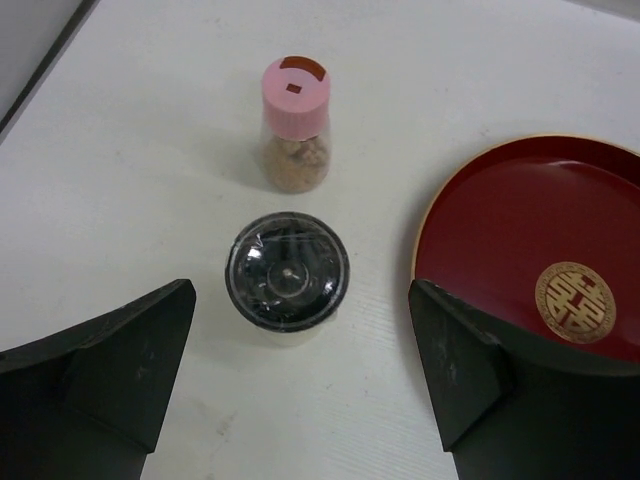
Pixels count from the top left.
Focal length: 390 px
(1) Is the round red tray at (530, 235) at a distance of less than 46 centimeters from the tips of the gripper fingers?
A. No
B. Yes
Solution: B.
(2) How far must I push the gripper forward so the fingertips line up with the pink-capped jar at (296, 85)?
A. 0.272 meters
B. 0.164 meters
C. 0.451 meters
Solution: B.
